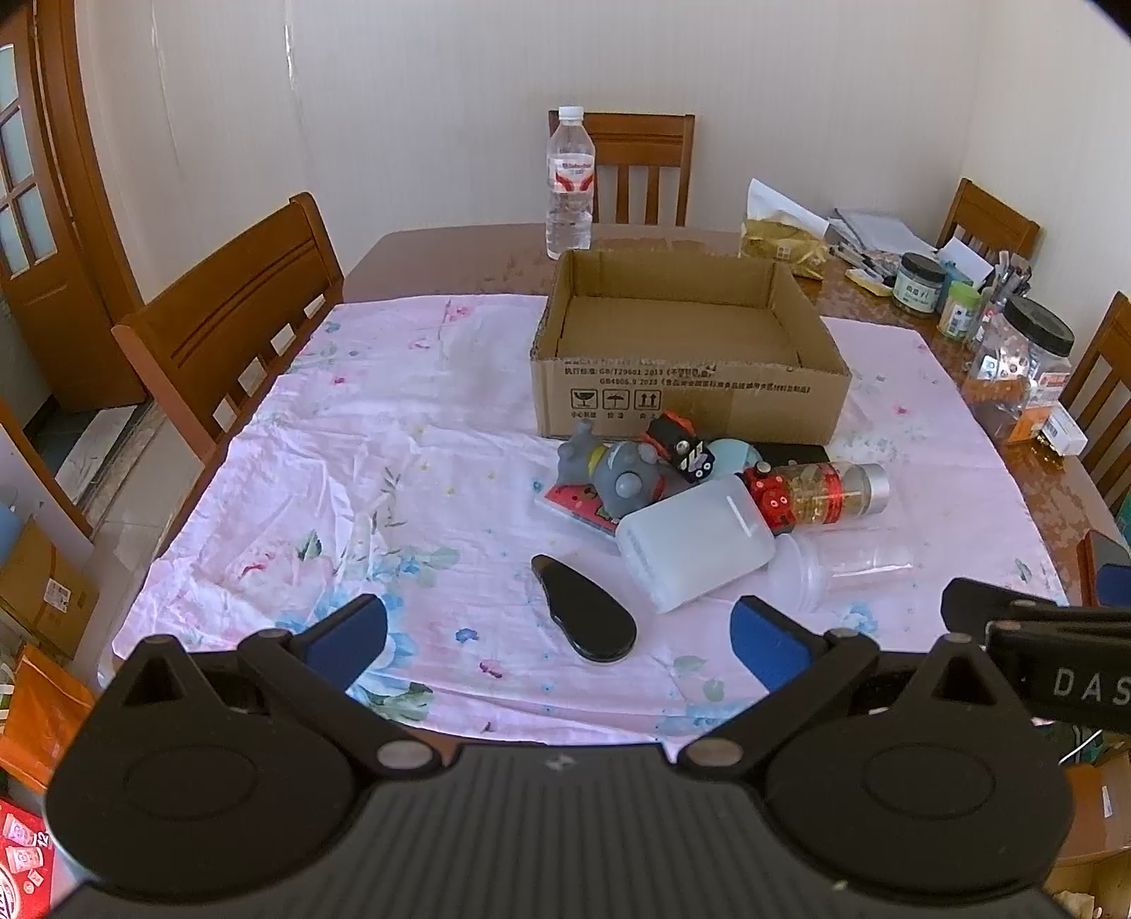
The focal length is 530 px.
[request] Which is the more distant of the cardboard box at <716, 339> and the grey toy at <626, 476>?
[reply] the cardboard box
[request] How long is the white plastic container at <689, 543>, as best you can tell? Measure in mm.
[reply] about 88 millimetres
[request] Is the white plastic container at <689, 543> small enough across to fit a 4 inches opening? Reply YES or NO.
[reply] YES
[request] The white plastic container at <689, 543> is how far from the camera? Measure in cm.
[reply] about 29.8 centimetres
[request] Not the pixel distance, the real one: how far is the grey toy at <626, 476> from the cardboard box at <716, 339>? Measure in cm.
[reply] about 25.3 centimetres
